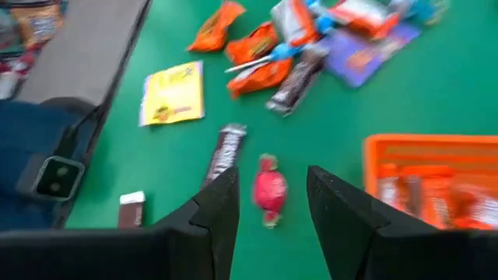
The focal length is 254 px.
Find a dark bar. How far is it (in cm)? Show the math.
Location: (226, 151)
Edge pixels: (214, 151), (237, 159)
Apparent span = sqrt((237 - 214)**2 + (159 - 151)**2) = 24 px
Real span ~ 2.6 cm
Distance from the camera = focal length * real span / apparent span = 254 * 2.6 / 24 = 27.5 cm
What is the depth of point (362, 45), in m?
0.273
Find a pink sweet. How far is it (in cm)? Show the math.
Location: (269, 191)
Edge pixels: (270, 155), (270, 228)
Apparent span = 228 - 155 = 73 px
Real span ~ 7.0 cm
Distance from the camera = focal length * real span / apparent span = 254 * 7.0 / 73 = 24.4 cm
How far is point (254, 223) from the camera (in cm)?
24.4
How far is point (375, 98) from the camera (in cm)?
25.9
